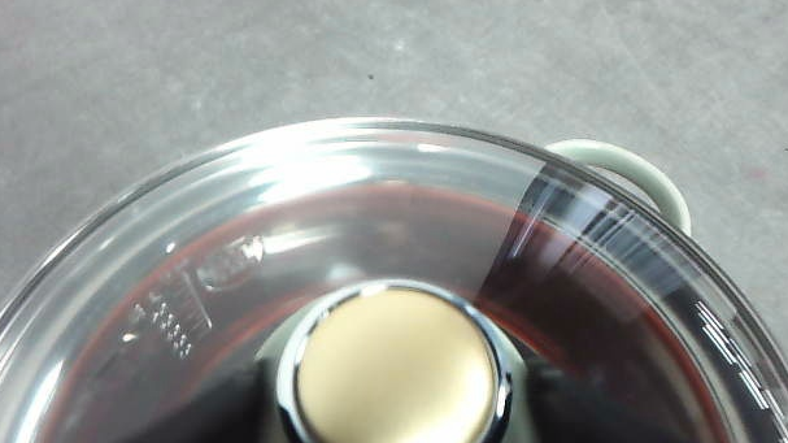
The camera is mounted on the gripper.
camera range to the knob @ (396, 389) (inches) = 4.6
